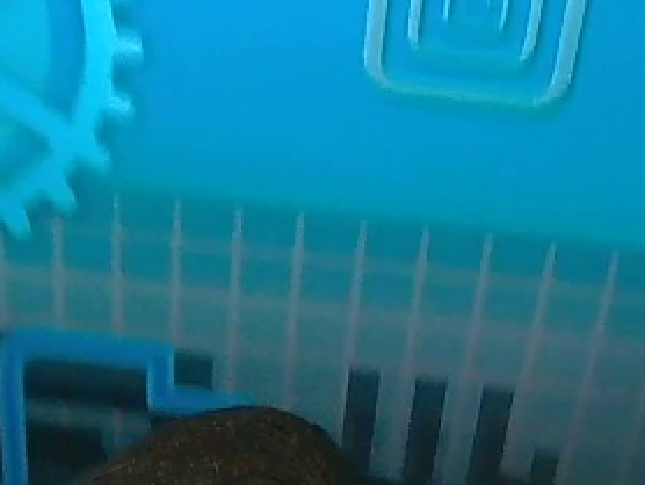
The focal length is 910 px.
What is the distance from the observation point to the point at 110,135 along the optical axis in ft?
1.744

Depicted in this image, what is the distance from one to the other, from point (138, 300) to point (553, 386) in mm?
267

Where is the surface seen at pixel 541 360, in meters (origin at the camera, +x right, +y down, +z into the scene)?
(0.136, 0.073, 0.566)

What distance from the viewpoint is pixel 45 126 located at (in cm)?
53.3

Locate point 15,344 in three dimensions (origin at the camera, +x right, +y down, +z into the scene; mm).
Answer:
(-201, 66, 598)

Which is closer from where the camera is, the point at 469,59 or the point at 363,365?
the point at 469,59

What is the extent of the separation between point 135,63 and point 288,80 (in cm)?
8.7

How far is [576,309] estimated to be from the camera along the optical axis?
54.9 centimetres

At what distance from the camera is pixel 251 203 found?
1.773 ft

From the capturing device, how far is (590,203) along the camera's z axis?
1.705 feet

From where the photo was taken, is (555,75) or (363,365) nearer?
(555,75)

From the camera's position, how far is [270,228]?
0.547 meters

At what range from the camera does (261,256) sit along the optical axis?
0.555 m

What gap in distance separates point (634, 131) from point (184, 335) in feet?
0.983

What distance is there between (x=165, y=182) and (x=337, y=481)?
1.516ft

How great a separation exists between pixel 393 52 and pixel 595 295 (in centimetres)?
19.1

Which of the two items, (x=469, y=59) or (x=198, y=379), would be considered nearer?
(x=469, y=59)

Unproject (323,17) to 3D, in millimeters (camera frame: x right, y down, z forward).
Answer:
(1, -122, 490)

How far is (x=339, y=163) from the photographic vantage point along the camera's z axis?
52.5 centimetres

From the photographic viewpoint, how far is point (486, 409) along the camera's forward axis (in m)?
0.585

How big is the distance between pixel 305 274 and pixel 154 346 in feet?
0.370
